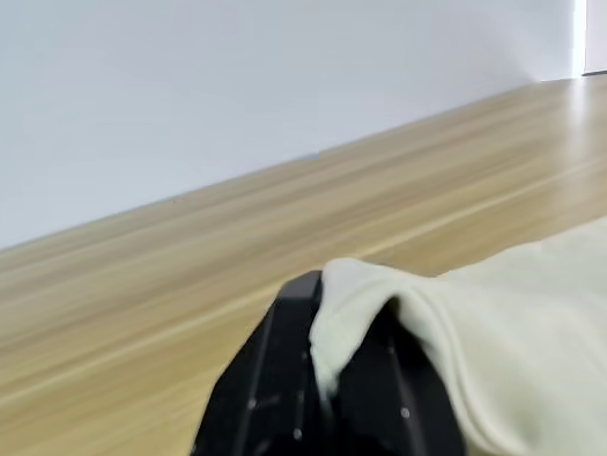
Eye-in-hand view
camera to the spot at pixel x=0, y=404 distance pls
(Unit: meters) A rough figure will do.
Its depth is about 0.24 m.
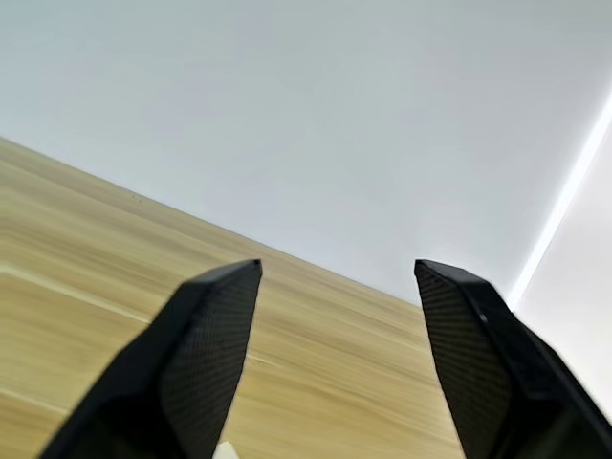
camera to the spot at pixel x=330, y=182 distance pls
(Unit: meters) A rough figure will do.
Its depth is about 0.53 m.
